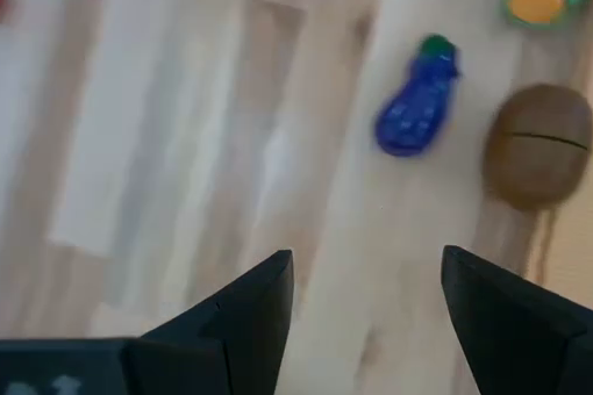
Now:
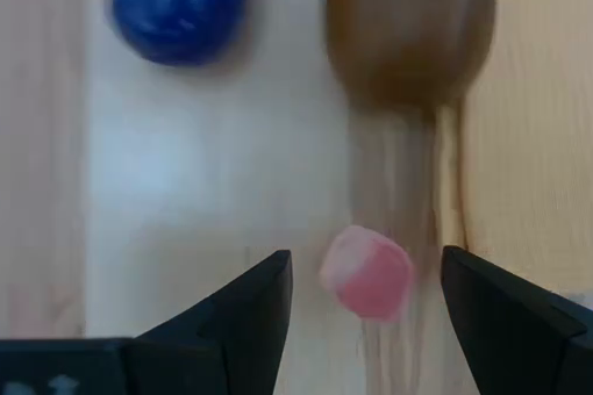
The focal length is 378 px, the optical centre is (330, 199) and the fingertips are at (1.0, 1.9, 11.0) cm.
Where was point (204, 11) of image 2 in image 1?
[422, 133]
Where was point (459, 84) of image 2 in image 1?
[556, 201]
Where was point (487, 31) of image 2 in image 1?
[578, 178]
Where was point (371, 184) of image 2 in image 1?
[486, 243]
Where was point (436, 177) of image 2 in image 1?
[529, 248]
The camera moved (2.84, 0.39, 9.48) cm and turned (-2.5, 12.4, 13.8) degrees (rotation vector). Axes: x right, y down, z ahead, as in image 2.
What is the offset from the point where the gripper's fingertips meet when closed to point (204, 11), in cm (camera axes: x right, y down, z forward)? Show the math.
Same point in image 1: (422, 133)
Lens distortion: small
Corrected for the turn = (422, 133) rotated by (2.5, -12.4, -13.8) degrees = (320, 108)
Parallax in x = 320 - 204 = 116 px
Pixels from centre = 320 - 330 = -10 px
Depth = (focal length * move right - pixels from centre * move ahead) / parallax = (378 * 2.84 - (-10) * 9.48) / 116 = (1073.52 - (-94.8)) / 116 = 1168.32 / 116 = 10.1 cm
Right of the camera = (x - centre x) * depth / focal length = (204 - 330) * 10.1 / 378 = -3.4 cm
Down from the camera = (y - centre y) * depth / focal length = (11 - 199) * 10.1 / 378 = -5.0 cm
From the fingertips = (right, down, depth) - fingertips = (-3.4, -5.0, 10.1) - (1.0, 1.9, 11.0) = (-4.4, -6.9, -0.9) cm
Is that point where the fingertips would close? no
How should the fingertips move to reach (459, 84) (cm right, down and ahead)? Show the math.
Same point in image 1: (556, 201)
Lens distortion: small
Corrected for the turn = (556, 201) rotated by (2.5, -12.4, -13.8) degrees = (450, 145)
Parallax in y = 145 - 84 = 61 px
Pixels from centre = 145 - 199 = -54 px
Depth = (focal length * move down - pixels from centre * move ahead) / parallax = (378 * 0.39 - (-54) * 9.48) / 61 = (147.42 - (-511.92)) / 61 = 659.34 / 61 = 10.8 cm
Right of the camera = (x - centre x) * depth / focal length = (459 - 330) * 10.8 / 378 = 3.7 cm
Down from the camera = (y - centre y) * depth / focal length = (84 - 199) * 10.8 / 378 = -3.3 cm
From the fingertips = (right, down, depth) - fingertips = (3.7, -3.3, 10.8) - (1.0, 1.9, 11.0) = (2.7, -5.2, -0.2) cm
Is that point where the fingertips would close? no
